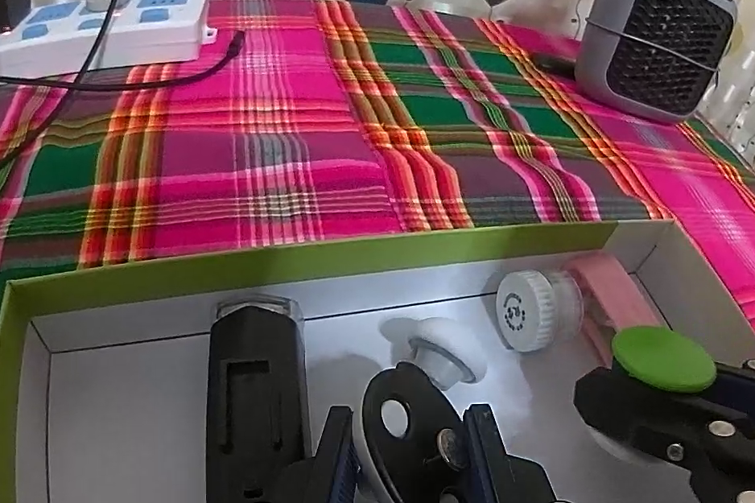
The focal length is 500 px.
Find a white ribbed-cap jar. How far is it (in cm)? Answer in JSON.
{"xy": [526, 307], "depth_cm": 15.6}
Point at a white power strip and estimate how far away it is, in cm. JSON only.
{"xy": [154, 36], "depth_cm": 23.3}
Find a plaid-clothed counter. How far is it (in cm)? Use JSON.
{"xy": [281, 134], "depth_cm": 22.2}
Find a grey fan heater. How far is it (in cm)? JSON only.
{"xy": [655, 38], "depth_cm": 28.7}
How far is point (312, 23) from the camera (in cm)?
31.9
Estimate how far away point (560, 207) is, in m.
0.23
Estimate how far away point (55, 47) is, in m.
0.21
